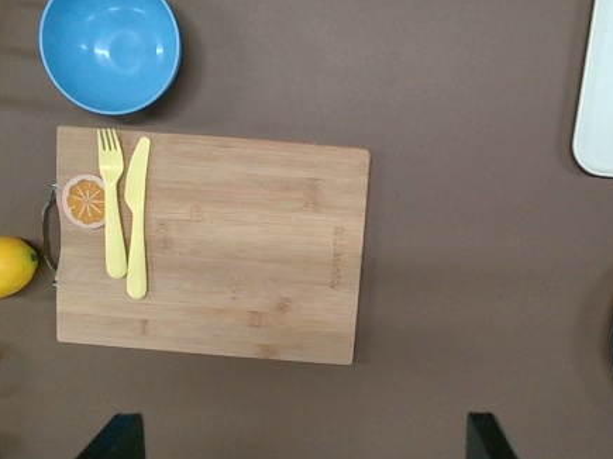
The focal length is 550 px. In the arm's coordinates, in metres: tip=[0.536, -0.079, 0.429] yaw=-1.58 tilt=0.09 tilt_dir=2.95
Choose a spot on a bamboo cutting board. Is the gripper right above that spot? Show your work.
Bamboo cutting board: pixel (257, 220)
Where the gripper would land: (337, 208)
Error right in the picture ≈ -0.085 m
Error up in the picture ≈ -0.011 m
Picture right, in the arm's axes = (cos(yaw), sin(yaw)) = (cos(-1.58), sin(-1.58)) = (-0.009, -1.000)
Picture up, in the arm's axes = (-sin(yaw), cos(yaw)) = (1.000, -0.009)
Move = error right · picture right + error up · picture up = -0.085 · (-0.009, -1.000) + (-0.011) · (1.000, -0.009) = (-0.010, 0.085) m
New position = tip + move = (0.536, -0.079) + (-0.010, 0.085) = (0.526, 0.006) m
Length of the move = √((-0.010)² + 0.085²) = 0.086 m
Lined up (within 0.02 m)? 0.086 ≥ 0.02, so no
